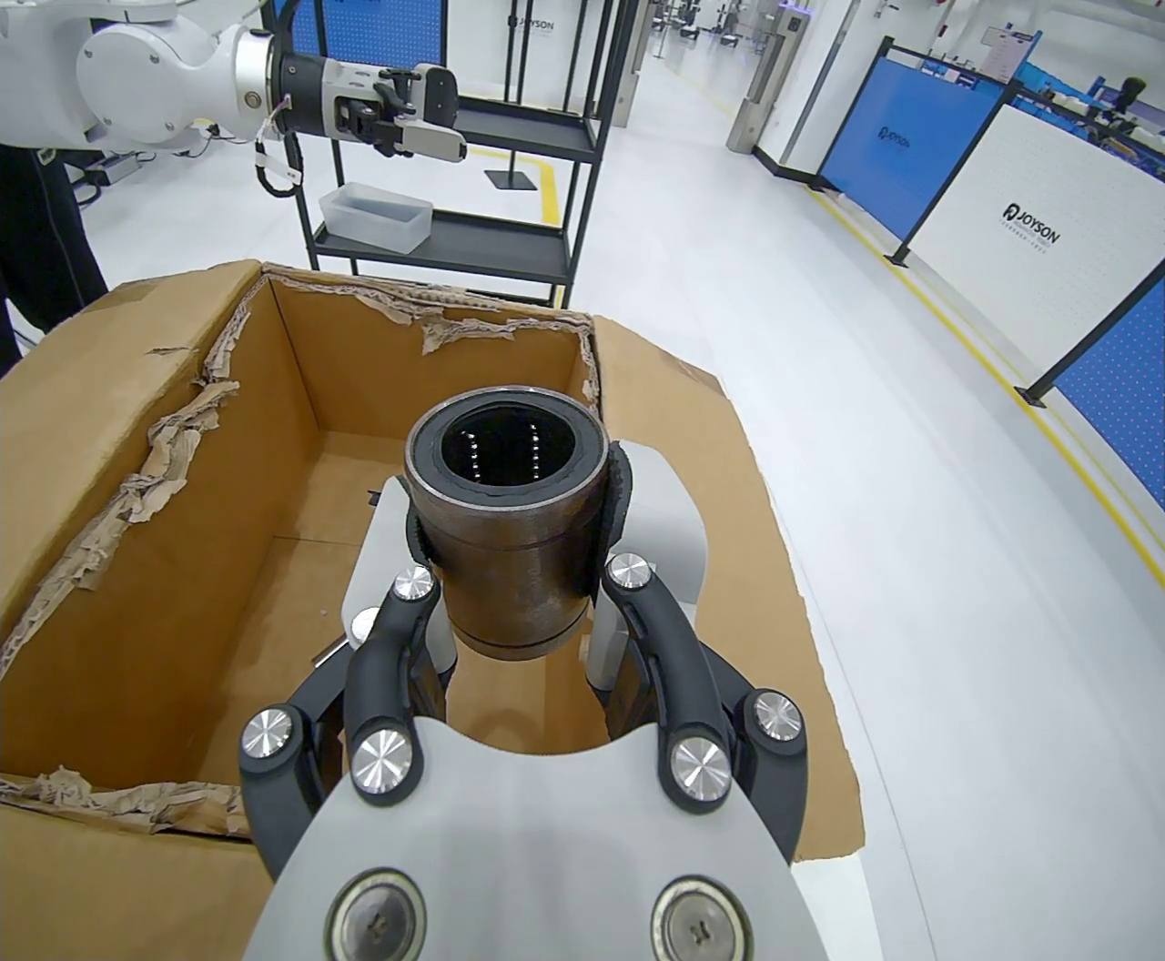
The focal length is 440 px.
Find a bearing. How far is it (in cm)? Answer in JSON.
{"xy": [503, 565], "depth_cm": 10.0}
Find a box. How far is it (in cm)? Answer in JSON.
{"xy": [155, 544], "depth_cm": 21.0}
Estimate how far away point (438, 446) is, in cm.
10.3
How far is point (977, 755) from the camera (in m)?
0.97
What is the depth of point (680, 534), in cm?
9.3
